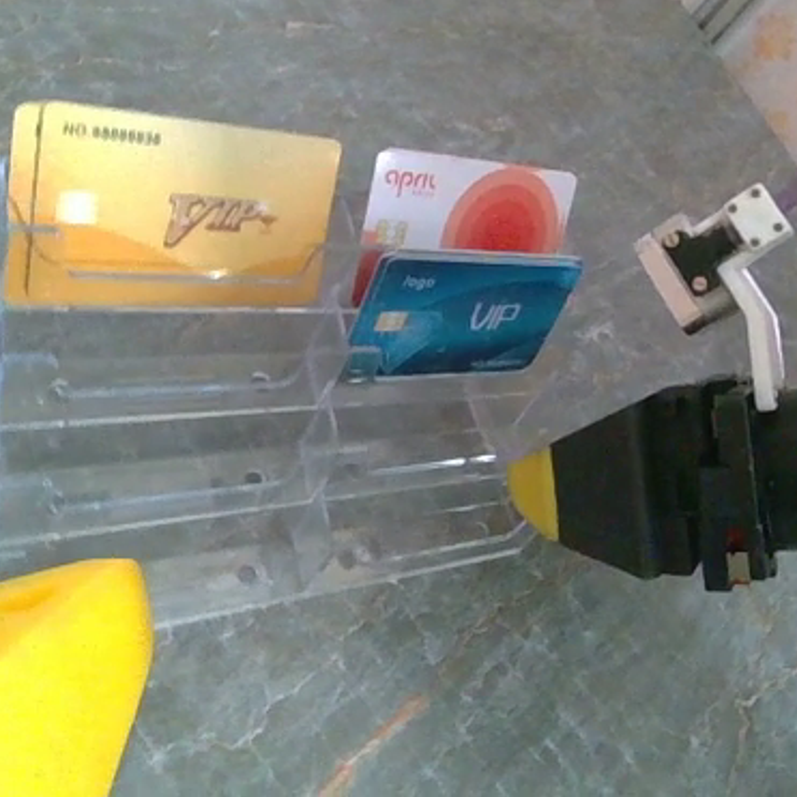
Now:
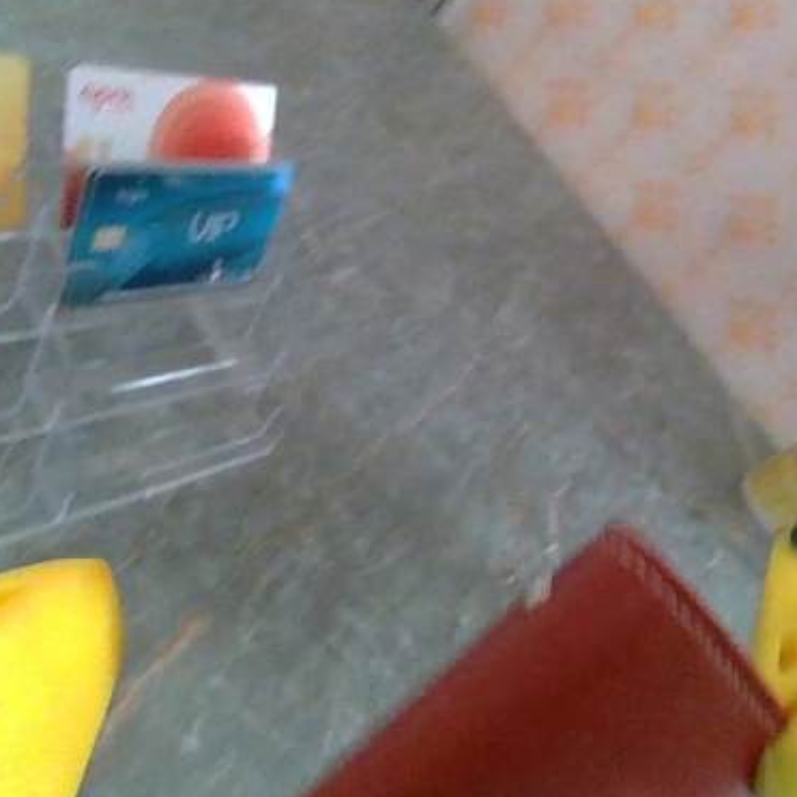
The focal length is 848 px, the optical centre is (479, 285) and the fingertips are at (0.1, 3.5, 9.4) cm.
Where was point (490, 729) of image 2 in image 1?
out of view
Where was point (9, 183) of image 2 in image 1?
[309, 260]
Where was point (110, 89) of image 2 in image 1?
[414, 173]
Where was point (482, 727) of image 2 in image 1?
out of view
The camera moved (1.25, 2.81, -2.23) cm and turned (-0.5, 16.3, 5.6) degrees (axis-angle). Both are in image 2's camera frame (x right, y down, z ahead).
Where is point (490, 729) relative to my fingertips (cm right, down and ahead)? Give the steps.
In image 1: out of view, so can't triangulate
Depth ≈ 12.3 cm
Right of the camera = (x − centre x) × depth / focal length = (490 − 479) × 12.3 / 848 = 0.2 cm
Down from the camera = (y − centre y) × depth / focal length = (729 − 285) × 12.3 / 848 = 6.4 cm
Offset = (right, down, depth) − fingertips = (0.2, 6.4, 12.3) − (0.1, 3.5, 9.4) = (0.1, 2.9, 2.9) cm
Between the fingers? no
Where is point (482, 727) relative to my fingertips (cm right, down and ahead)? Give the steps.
In image 1: out of view, so can't triangulate
Depth ≈ 12.4 cm
Right of the camera = (x − centre x) × depth / focal length = (482 − 479) × 12.4 / 848 = 0.0 cm
Down from the camera = (y − centre y) × depth / focal length = (727 − 285) × 12.4 / 848 = 6.5 cm
Offset = (right, down, depth) − fingertips = (0.0, 6.5, 12.4) − (0.1, 3.5, 9.4) = (-0.1, 3.0, 3.0) cm
Between the fingers? no
